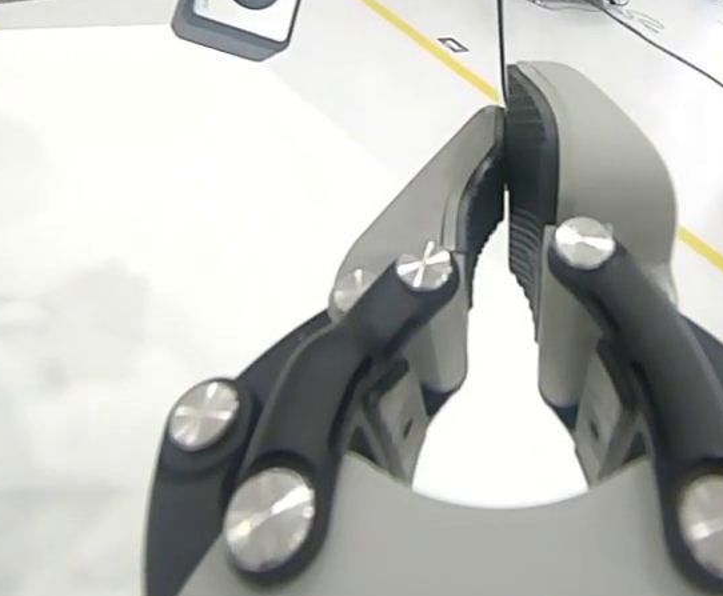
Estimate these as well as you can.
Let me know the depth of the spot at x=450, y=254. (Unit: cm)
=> 8.6 centimeters.
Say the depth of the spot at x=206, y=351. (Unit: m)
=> 0.362 meters.
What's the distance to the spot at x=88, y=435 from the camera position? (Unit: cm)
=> 32.0 centimeters.
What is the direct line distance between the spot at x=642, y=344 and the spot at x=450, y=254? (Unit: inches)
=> 1.1 inches.
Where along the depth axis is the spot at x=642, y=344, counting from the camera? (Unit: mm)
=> 71 millimeters.
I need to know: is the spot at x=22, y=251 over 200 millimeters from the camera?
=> Yes.
